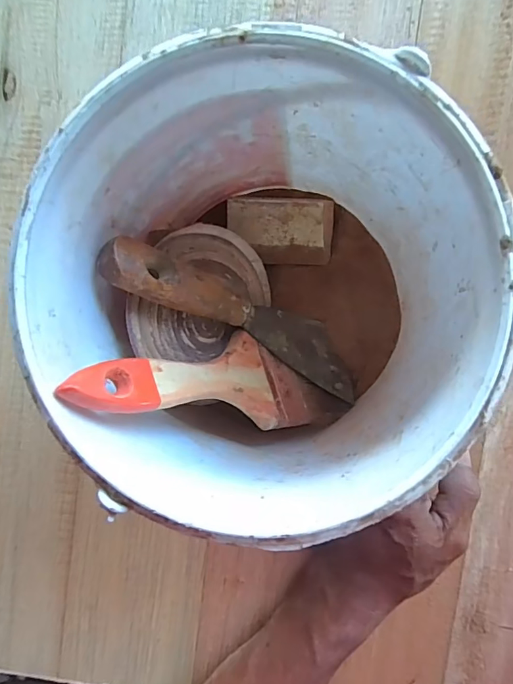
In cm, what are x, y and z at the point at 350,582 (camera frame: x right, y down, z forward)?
(6.2, 15.9, 29.3)

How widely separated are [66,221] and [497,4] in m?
0.341

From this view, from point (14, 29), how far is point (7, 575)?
435 millimetres

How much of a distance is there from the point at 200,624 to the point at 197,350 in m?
0.245

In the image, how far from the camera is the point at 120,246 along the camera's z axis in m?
0.215

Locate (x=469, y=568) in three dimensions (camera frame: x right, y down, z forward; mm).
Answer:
(164, 174, 340)

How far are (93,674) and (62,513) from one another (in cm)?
13.8

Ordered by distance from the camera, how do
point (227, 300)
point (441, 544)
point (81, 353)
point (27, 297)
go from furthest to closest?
point (441, 544) > point (227, 300) > point (81, 353) > point (27, 297)

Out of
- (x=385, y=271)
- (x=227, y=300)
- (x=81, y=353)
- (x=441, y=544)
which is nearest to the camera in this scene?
(x=81, y=353)

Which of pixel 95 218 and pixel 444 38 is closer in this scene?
pixel 95 218

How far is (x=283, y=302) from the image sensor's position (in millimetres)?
320

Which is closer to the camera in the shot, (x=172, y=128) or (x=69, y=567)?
(x=172, y=128)

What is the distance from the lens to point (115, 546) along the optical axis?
1.195 feet

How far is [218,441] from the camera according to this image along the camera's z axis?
0.864ft

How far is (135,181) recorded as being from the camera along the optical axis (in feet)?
0.723

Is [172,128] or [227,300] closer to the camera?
[172,128]

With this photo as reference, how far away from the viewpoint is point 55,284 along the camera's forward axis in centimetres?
19.0

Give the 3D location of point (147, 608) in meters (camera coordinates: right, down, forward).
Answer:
(-0.089, 0.217, 0.363)

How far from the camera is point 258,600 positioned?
1.167 feet

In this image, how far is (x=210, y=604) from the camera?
359mm

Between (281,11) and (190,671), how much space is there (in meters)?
0.519

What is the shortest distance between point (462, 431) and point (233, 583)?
277mm

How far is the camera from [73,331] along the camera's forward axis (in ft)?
0.667
